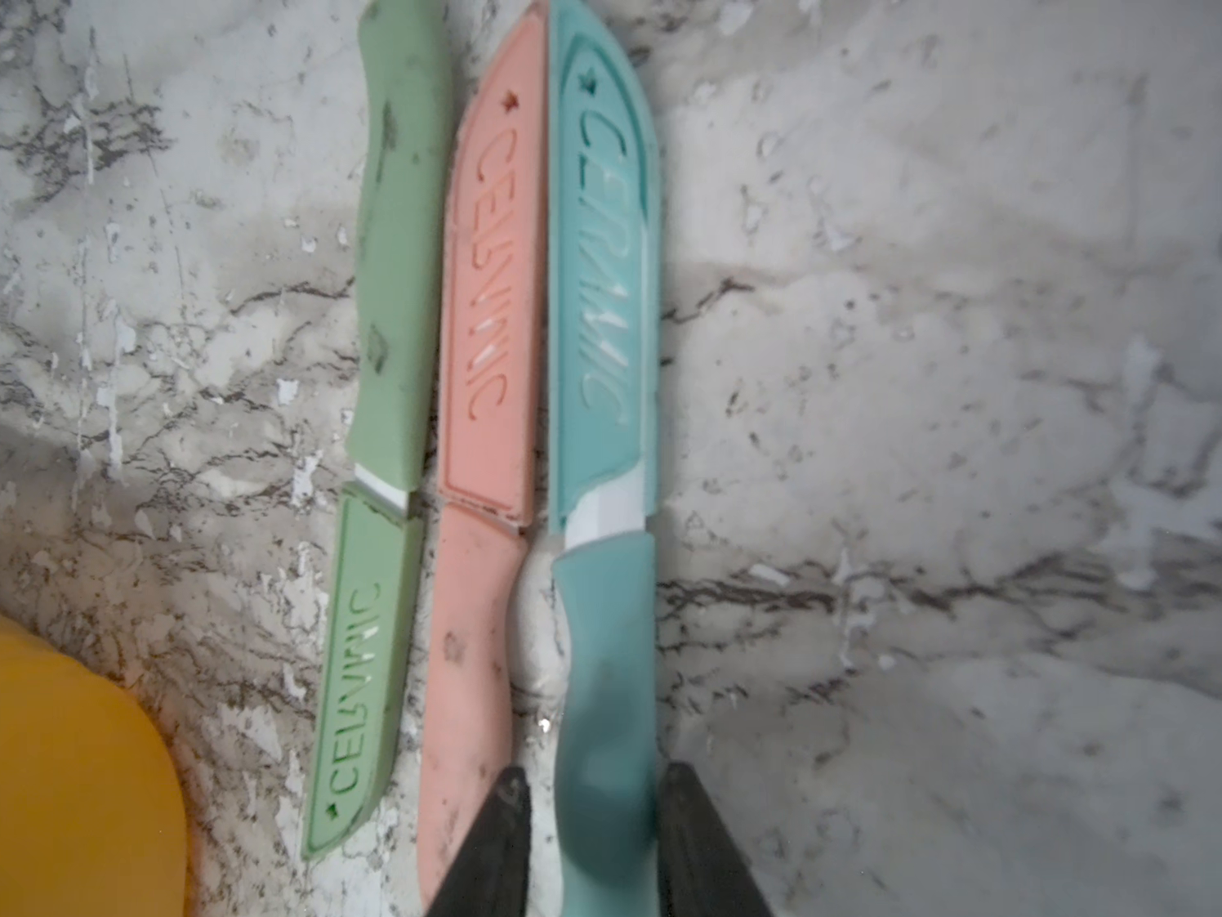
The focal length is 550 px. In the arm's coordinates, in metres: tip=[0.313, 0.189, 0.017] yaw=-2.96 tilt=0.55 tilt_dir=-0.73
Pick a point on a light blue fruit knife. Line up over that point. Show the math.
Light blue fruit knife: at (605, 199)
Spot straight below the gripper: (583, 800)
Offset right in the image ~ 0.003 m
Offset up in the image ~ 0.097 m
Image right, in the arm's axes = (cos(yaw), sin(yaw)) = (cos(-2.96), sin(-2.96)) = (-0.984, -0.181)
Image up, in the arm's axes = (-sin(yaw), cos(yaw)) = (0.181, -0.984)
Move = offset right * image right + offset up * image up = 0.003 * (-0.984, -0.181) + 0.097 * (0.181, -0.984) = (0.015, -0.096) m
Target = tip + move = (0.313, 0.189) + (0.015, -0.096) = (0.328, 0.093) m
Distance to move = sqrt(0.015**2 + (-0.096)**2) = 0.097 m
Lined up before the move (within 0.02 m)? 0.097 >= 0.02, so no
